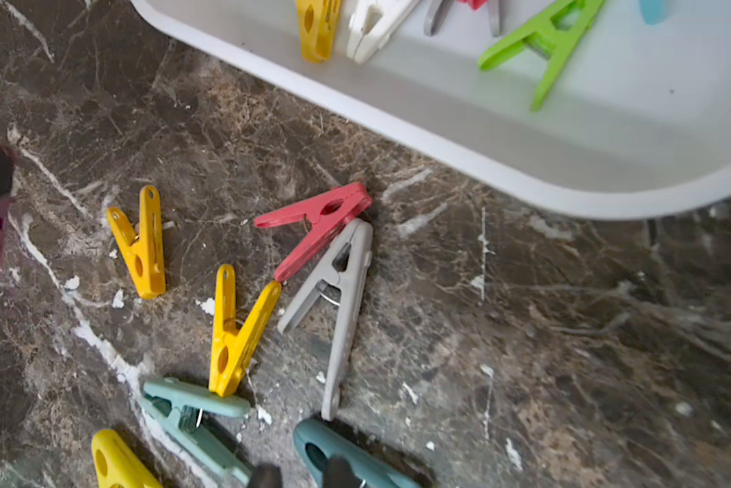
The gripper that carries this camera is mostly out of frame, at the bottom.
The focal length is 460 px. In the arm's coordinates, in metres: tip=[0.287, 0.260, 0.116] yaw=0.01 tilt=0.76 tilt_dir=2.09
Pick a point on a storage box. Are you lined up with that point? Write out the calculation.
Storage box: pixel (711, 101)
Where the gripper would land if lowered vertically: (409, 402)
Error right in the image ≈ 0.107 m
Error up in the image ≈ 0.101 m
Image right, in the arm's axes = (cos(yaw), sin(yaw)) = (cos(0.01), sin(0.01)) = (1.000, 0.010)
Image up, in the arm's axes = (-sin(yaw), cos(yaw)) = (-0.010, 1.000)
Move = error right · image right + error up · image up = 0.107 · (1.000, 0.010) + 0.101 · (-0.010, 1.000) = (0.106, 0.102) m
Target = tip + move = (0.287, 0.260) + (0.106, 0.102) = (0.393, 0.362) m
Distance to move = √(0.106² + 0.102²) = 0.147 m
Lined up (within 0.02 m)? 0.147 ≥ 0.02, so no
